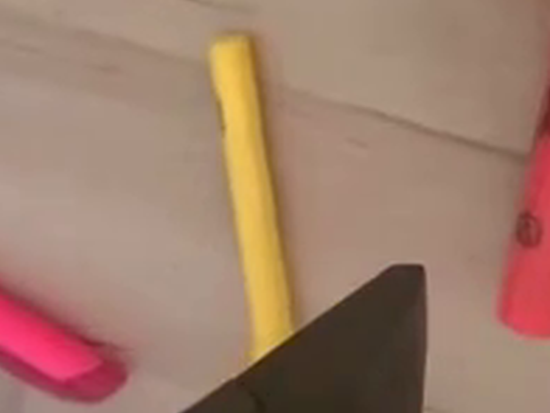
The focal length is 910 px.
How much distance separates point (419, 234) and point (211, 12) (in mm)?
71

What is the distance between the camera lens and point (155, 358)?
0.26 metres

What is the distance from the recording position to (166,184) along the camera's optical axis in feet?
0.78

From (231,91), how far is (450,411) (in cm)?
10.1

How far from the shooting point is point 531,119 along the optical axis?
19.8 centimetres

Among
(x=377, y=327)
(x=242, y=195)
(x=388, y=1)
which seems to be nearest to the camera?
(x=377, y=327)

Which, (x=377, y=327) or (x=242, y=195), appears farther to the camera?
(x=242, y=195)

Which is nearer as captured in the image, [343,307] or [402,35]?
[343,307]

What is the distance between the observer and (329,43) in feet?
0.68

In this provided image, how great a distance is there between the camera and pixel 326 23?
20.5 cm

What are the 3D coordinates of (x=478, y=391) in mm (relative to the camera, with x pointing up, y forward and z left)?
(-48, 234, -52)

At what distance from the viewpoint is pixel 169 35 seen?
22.0 centimetres

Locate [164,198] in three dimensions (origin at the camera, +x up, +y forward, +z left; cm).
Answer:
(0.2, 23.9, 2.6)

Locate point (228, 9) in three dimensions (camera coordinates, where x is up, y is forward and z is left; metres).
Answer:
(0.045, 0.212, 0.010)

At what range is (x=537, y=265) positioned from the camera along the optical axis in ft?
0.64

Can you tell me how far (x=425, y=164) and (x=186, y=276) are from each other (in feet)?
0.23

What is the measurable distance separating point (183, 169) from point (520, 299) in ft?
0.29

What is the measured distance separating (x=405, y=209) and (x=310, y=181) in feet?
0.08

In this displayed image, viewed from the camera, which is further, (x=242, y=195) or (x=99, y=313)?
(x=99, y=313)

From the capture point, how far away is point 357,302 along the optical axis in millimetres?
92

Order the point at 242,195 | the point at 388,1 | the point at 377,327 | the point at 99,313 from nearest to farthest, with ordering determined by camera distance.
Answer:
the point at 377,327
the point at 388,1
the point at 242,195
the point at 99,313

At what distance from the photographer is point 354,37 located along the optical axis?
20.5cm

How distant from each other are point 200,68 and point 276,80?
0.02 m
